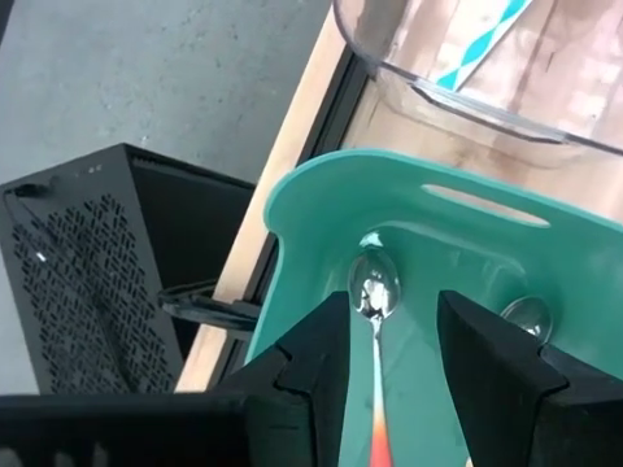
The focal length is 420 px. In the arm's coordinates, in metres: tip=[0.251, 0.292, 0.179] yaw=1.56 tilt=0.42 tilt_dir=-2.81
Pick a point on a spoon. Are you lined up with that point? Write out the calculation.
Spoon: at (526, 311)
Where the gripper would land: (410, 276)
Gap right in the image ≈ 0.069 m
Gap up in the image ≈ -0.019 m
Image right, in the arm's axes = (cos(yaw), sin(yaw)) = (cos(1.56), sin(1.56)) = (0.011, 1.000)
Image up, in the arm's axes = (-sin(yaw), cos(yaw)) = (-1.000, 0.011)
Move = gap right * image right + gap up * image up = 0.069 * (0.011, 1.000) + (-0.019) * (-1.000, 0.011) = (0.020, 0.069) m
Goal = tip + move = (0.251, 0.292) + (0.020, 0.069) = (0.271, 0.361) m
Distance to move = sqrt(0.020^2 + 0.069^2) = 0.072 m
Lined up (within 0.02 m)? 0.072 >= 0.02, so no
